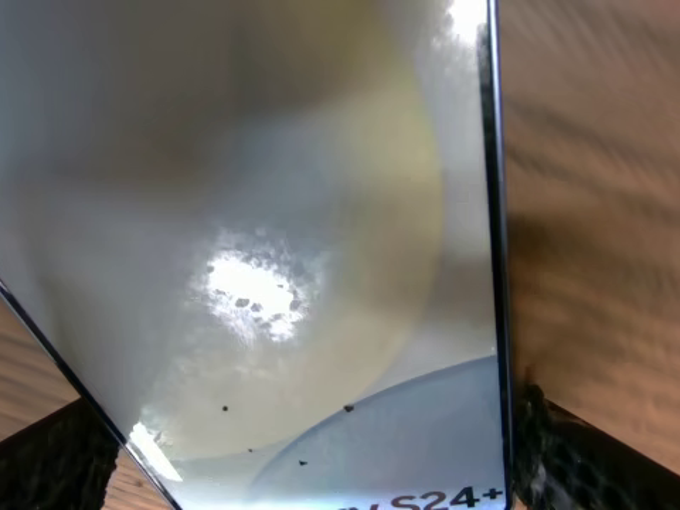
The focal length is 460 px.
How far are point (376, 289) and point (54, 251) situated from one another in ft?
0.179

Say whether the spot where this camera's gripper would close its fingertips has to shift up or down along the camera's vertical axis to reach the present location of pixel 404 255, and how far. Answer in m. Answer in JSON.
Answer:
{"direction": "up", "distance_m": 0.034}

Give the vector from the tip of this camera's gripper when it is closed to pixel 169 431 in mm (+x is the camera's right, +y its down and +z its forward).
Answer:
(-32, 4, 1)

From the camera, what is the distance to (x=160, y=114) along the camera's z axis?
6.4cm

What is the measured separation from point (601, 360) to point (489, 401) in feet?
0.078

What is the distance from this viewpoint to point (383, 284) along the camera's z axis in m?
0.080

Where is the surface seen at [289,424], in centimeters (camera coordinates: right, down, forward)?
(-1.1, 3.5, 9.6)

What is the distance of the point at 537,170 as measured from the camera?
2.81 inches

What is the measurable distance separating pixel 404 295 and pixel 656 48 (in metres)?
0.050

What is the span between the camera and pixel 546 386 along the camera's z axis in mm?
97

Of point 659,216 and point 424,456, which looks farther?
point 424,456

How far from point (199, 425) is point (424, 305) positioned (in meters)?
0.054

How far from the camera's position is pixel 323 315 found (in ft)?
0.271

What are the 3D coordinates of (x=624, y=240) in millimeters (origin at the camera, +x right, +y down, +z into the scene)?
(48, -2, 79)

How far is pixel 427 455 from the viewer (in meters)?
0.101

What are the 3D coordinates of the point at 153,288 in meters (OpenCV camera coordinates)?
(-0.032, 0.006, 0.079)

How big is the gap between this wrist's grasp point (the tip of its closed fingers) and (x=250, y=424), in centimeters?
1.4

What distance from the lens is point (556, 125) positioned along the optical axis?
0.222ft

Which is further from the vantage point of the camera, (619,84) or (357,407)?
(357,407)

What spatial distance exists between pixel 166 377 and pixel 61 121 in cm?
5.0

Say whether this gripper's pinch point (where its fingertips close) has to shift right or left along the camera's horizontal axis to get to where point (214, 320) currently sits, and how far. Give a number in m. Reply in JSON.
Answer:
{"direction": "left", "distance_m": 0.018}

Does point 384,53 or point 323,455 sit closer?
point 384,53

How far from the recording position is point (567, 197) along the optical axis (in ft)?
0.243

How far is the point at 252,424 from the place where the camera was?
0.313ft

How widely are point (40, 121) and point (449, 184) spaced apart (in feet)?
0.199
